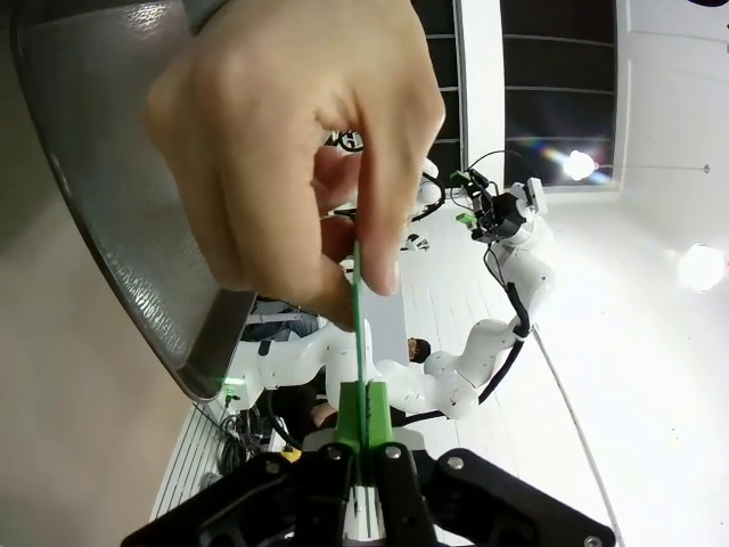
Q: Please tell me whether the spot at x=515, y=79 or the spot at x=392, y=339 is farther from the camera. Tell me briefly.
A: The spot at x=515, y=79, by depth.
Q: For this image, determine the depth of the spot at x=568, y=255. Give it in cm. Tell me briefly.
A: Looks like 422 cm.
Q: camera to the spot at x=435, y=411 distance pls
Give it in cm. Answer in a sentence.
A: It's 106 cm away.
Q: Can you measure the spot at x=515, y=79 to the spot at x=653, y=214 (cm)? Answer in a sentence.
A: It's about 261 cm.
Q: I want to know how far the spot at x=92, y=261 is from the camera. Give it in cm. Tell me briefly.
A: 39 cm from the camera.
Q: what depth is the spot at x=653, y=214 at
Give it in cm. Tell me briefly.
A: Somewhere near 451 cm.
